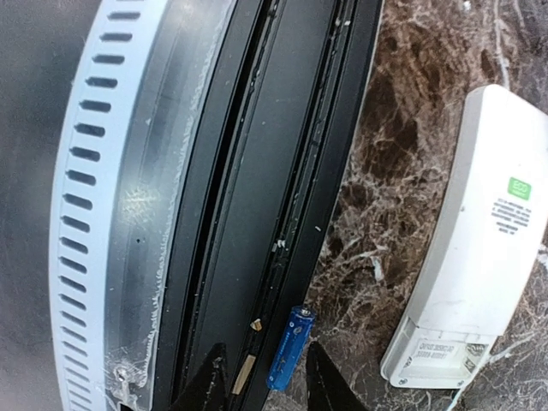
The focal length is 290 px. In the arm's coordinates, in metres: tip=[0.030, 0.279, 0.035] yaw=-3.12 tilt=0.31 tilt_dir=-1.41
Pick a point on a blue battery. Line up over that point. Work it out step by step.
Blue battery: at (289, 348)
Going straight down, the gripper lands at: (269, 318)
Gap right in the picture ≈ 0.008 m
Gap up in the picture ≈ -0.010 m
Picture right, in the arm's axes = (cos(yaw), sin(yaw)) = (cos(-3.12), sin(-3.12)) = (-1.000, -0.022)
Picture up, in the arm's axes = (-sin(yaw), cos(yaw)) = (0.022, -1.000)
Move = gap right × picture right + gap up × picture up = 0.008 × (-1.000, -0.022) + (-0.010) × (0.022, -1.000) = (-0.008, 0.010) m
Goal = tip + move = (0.030, 0.279) + (-0.008, 0.010) = (0.022, 0.289) m
Distance to move = √((-0.008)² + 0.010²) = 0.013 m
Lined up already (within 0.02 m)? 0.013 < 0.02, so yes
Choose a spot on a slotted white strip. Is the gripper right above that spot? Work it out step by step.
Slotted white strip: at (94, 214)
Going straight down, the gripper lands at: (269, 318)
Gap right in the picture ≈ -0.078 m
Gap up in the picture ≈ 0.045 m
Picture right, in the arm's axes = (cos(yaw), sin(yaw)) = (cos(-3.12), sin(-3.12)) = (-1.000, -0.022)
Picture up, in the arm's axes = (-sin(yaw), cos(yaw)) = (0.022, -1.000)
Move = gap right × picture right + gap up × picture up = -0.078 × (-1.000, -0.022) + 0.045 × (0.022, -1.000) = (0.079, -0.043) m
Goal = tip + move = (0.030, 0.279) + (0.079, -0.043) = (0.109, 0.236) m
Distance to move = √(0.079² + (-0.043)²) = 0.090 m
Lined up (within 0.02 m)? 0.090 ≥ 0.02, so no
